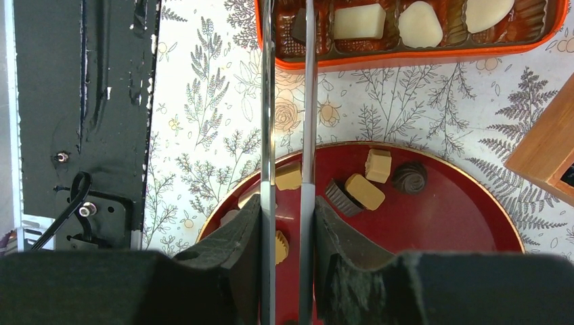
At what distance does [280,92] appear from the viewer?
246 millimetres

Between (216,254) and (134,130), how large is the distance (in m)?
0.23

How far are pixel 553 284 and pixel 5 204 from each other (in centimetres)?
39.9

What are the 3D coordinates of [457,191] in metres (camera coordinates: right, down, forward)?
(0.144, 0.022, 0.250)

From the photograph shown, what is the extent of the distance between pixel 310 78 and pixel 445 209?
7.83 inches

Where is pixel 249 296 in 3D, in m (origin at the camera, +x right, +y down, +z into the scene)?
(-0.012, 0.039, 0.087)

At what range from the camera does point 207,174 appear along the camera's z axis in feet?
0.88

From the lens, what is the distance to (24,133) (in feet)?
0.87

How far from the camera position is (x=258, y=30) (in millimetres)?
195

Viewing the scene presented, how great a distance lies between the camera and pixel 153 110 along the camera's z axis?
0.842ft

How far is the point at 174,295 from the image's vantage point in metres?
0.04

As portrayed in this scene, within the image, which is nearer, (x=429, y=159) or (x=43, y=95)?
(x=429, y=159)

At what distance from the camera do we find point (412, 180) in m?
0.24

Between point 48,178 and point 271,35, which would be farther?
point 48,178

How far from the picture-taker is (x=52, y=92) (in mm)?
254

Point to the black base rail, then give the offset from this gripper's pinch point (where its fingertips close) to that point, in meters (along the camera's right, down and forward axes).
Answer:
(80, 101), offset (-0.183, -0.075, 0.105)

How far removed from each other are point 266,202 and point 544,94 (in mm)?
254

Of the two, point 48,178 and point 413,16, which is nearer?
point 413,16
